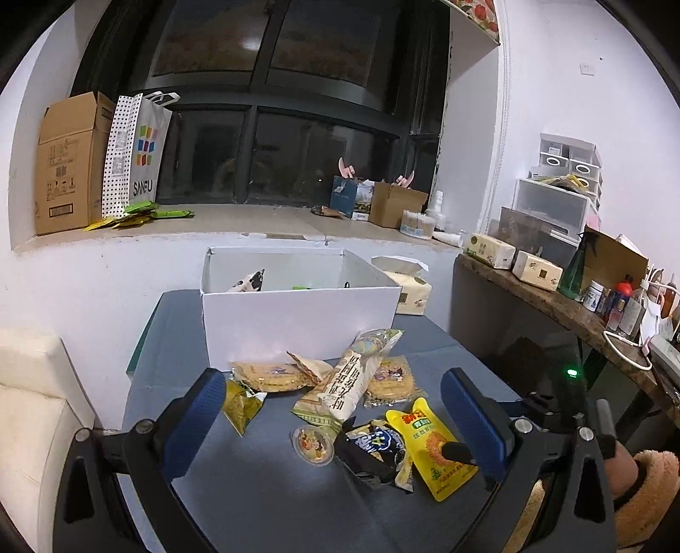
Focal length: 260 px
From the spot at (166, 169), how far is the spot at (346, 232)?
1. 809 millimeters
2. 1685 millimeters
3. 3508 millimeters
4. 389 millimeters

1.

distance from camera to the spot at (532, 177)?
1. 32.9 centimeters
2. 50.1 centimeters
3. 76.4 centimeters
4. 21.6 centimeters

3.

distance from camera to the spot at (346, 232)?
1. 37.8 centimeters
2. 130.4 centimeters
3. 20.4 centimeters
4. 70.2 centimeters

4.

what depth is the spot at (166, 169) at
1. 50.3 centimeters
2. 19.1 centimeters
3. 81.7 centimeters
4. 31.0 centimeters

3.

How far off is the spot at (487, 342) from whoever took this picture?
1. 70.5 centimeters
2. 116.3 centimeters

2.

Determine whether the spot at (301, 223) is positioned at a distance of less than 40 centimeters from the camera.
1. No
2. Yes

1.

